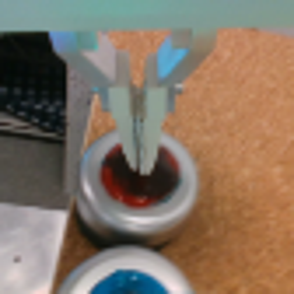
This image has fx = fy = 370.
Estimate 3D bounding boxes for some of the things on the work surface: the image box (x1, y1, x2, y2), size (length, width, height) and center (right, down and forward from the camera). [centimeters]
silver metal container: [77, 133, 200, 245]; [6.5, 5.9, 4.0]; [-0.6, 2.9, 21.2] cm

